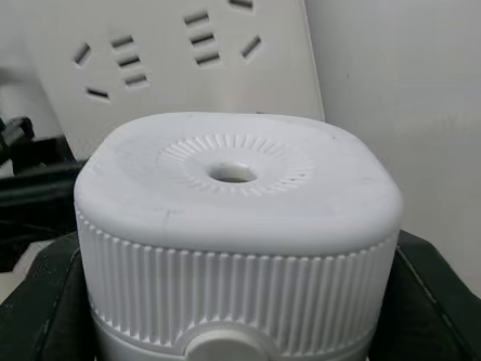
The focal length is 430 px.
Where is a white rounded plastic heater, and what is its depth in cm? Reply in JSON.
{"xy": [237, 233], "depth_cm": 6.0}
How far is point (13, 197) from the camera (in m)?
0.148
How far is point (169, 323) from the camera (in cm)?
6.5
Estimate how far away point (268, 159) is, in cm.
8.3
